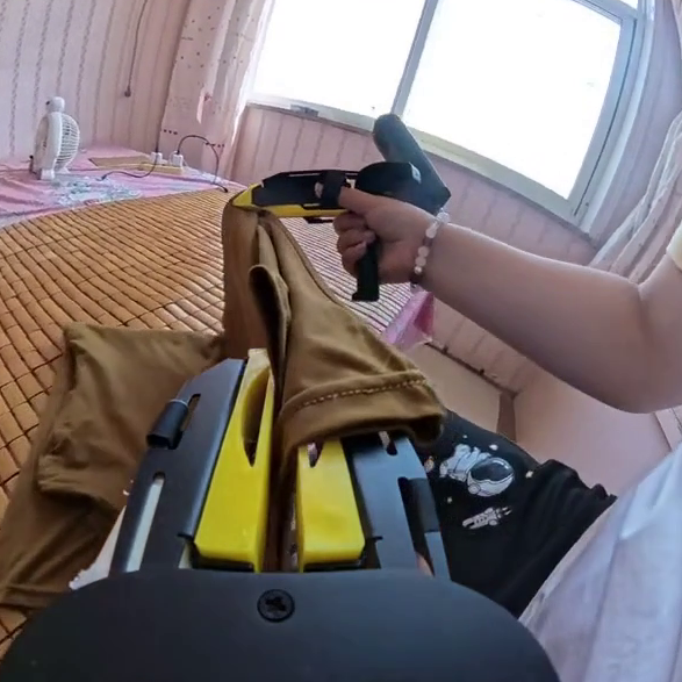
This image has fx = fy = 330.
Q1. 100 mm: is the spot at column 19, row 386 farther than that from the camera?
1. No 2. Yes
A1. 2

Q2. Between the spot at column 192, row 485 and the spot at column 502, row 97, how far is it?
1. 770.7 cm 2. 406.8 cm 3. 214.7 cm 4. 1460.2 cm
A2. 3

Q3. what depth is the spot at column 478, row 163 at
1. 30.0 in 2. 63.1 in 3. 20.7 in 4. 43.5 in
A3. 2

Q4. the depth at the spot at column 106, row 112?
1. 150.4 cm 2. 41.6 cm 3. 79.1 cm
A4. 1

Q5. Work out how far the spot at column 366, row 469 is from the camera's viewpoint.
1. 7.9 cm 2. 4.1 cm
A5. 1

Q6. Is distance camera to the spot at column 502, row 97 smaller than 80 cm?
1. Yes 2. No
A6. 2

